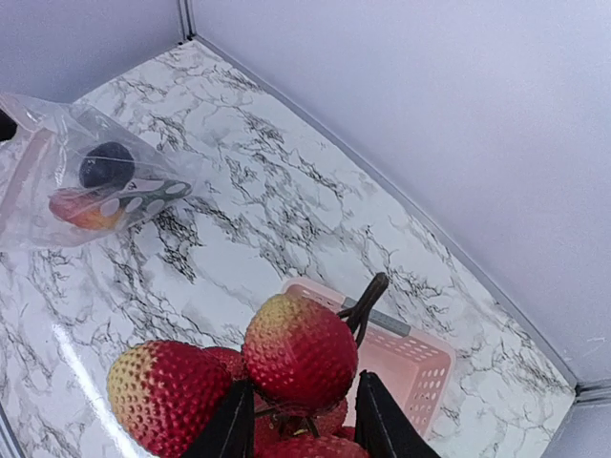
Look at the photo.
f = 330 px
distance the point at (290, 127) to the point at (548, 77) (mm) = 423
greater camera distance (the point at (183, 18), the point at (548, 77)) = point at (183, 18)
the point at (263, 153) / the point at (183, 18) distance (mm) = 523
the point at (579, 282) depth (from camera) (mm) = 318
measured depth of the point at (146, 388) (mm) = 78
